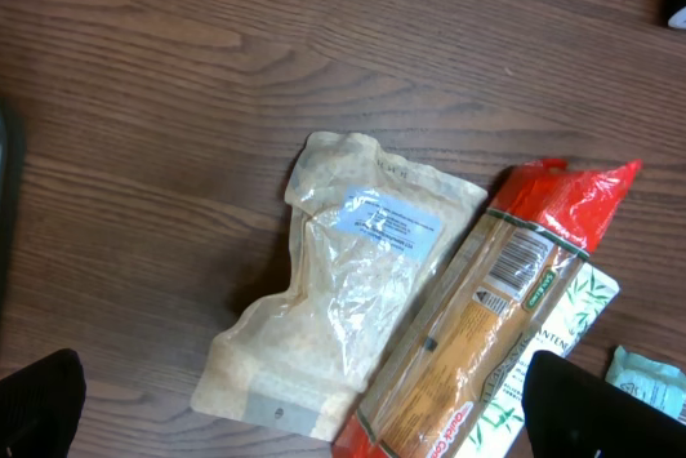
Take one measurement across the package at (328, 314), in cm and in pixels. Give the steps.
Actual size: about 21.7 cm
Edge pixels: (276, 426), (401, 158)
Size in pixels = sqrt((401 - 276)^2 + (426 - 158)^2) = 296 px
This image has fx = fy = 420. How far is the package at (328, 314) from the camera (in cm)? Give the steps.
Distance from the camera = focal length * actual size / size in pixels = 420 * 21.7 / 296 = 30.8 cm
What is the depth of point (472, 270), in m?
0.291
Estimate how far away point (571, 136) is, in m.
0.319
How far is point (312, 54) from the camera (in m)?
0.307
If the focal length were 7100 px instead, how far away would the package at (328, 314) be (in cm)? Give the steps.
Distance from the camera = focal length * actual size / size in pixels = 7100 * 21.7 / 296 = 520.5 cm
